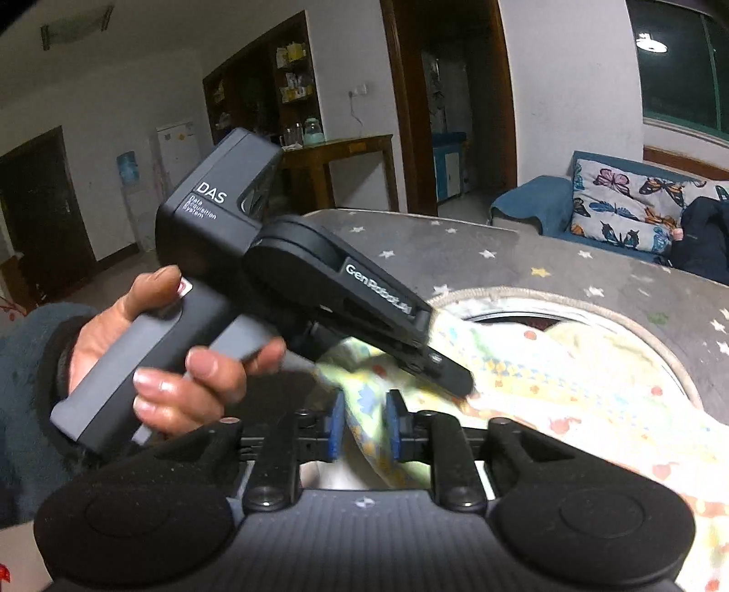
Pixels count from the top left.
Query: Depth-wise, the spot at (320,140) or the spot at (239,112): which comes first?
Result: The spot at (320,140).
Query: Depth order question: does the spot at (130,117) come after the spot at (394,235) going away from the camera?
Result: Yep.
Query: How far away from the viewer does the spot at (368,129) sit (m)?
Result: 2.10m.
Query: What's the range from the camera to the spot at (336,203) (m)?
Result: 2.54m.
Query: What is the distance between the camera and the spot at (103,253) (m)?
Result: 2.83m.
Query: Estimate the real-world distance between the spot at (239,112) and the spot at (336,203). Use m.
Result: 1.78m.
